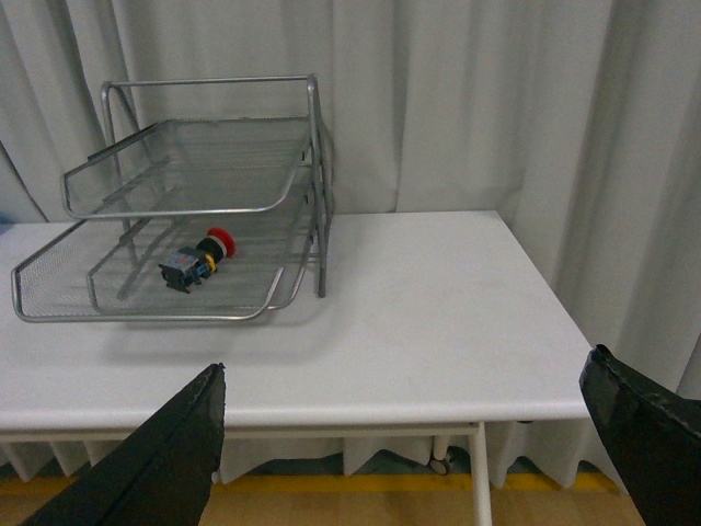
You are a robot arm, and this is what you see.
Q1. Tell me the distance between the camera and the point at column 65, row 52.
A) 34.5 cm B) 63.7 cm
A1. B

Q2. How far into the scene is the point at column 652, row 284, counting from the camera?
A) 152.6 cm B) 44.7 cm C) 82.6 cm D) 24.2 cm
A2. C

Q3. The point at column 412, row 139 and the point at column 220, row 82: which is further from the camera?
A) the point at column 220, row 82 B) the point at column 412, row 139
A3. B

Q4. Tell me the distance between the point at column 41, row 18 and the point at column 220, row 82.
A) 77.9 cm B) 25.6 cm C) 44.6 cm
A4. B

